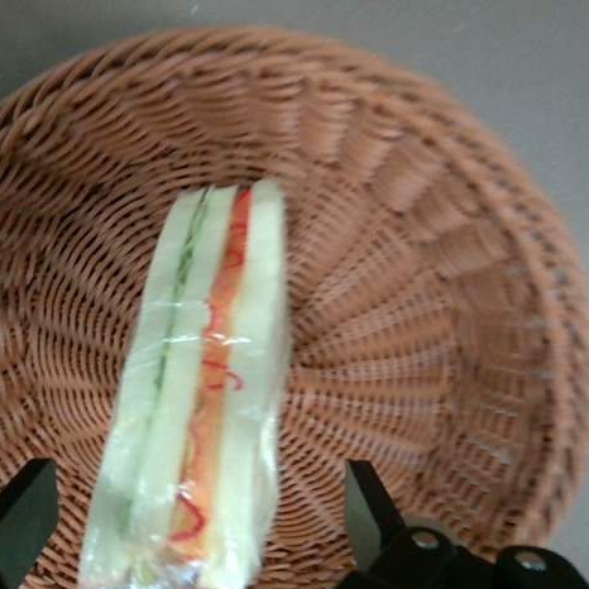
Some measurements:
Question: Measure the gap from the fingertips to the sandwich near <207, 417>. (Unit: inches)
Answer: That's about 0.8 inches.

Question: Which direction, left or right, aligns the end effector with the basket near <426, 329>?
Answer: Going by the photo, right.

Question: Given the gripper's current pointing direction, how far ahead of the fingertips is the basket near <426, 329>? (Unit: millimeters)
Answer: Close to 66 millimeters.

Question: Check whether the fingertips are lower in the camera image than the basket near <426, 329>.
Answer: Yes.

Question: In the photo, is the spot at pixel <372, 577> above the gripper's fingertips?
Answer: No.

